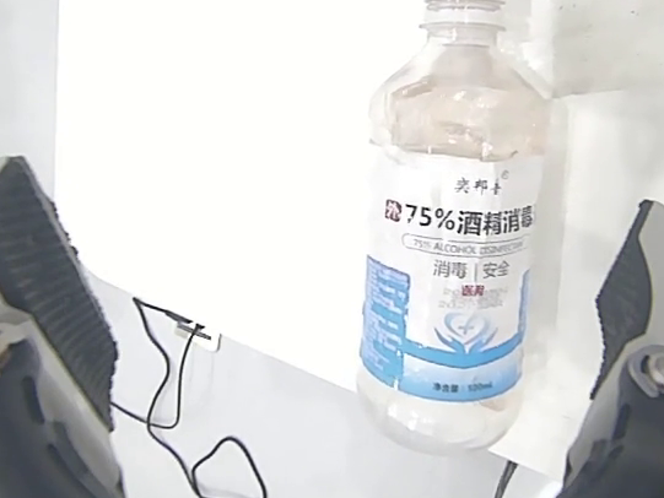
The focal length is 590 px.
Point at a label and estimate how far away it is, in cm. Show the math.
Location: (453, 227)
Edges: (442, 398), (457, 157)
Size in pixels = sqrt((457 - 442)^2 + (398 - 157)^2) = 241 px
True size: about 8.8 cm
Distance from the camera = focal length * true size / size in pixels = 590 * 8.8 / 241 = 21.5 cm
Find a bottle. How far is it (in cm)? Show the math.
Location: (458, 129)
Edges: (370, 204), (535, 212)
Size in pixels = sqrt((535 - 370)^2 + (212 - 204)^2) = 165 px
True size: about 5.9 cm
Distance from the camera = focal length * true size / size in pixels = 590 * 5.9 / 165 = 21.1 cm
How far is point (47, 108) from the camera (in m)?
1.206
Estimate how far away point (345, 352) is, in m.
0.302
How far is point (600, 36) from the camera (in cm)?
22.5
